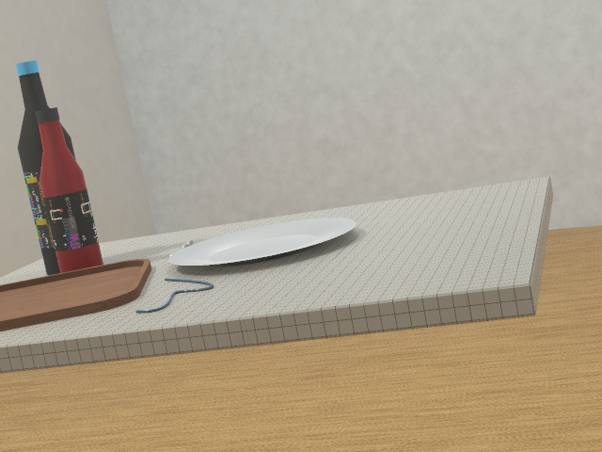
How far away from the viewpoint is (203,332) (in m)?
0.984

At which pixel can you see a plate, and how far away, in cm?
(261,243), 134.9 cm

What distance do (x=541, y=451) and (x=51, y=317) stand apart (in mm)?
1380

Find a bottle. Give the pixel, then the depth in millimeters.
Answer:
[66,199], 1364 millimeters

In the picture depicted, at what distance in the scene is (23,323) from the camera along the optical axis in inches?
44.08

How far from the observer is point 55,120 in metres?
1.366

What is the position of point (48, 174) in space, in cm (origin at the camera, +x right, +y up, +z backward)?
(-34.0, 6.9, -136.2)

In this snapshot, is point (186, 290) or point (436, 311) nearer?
point (436, 311)

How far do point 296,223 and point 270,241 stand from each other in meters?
0.069

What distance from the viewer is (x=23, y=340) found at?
1052 millimetres

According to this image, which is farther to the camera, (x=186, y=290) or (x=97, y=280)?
(x=97, y=280)

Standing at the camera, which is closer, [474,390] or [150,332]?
[150,332]

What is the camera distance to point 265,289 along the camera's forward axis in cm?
107.5

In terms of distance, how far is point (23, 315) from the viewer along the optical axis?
44.20 inches

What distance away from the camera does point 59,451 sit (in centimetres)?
276.7

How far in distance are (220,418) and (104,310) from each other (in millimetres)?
1720

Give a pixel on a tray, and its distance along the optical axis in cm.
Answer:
[31,302], 124.3 cm

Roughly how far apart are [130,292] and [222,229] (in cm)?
44.1

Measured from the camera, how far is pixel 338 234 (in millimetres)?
1255

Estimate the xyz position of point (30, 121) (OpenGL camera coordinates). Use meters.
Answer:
(-0.379, 0.147, -1.417)
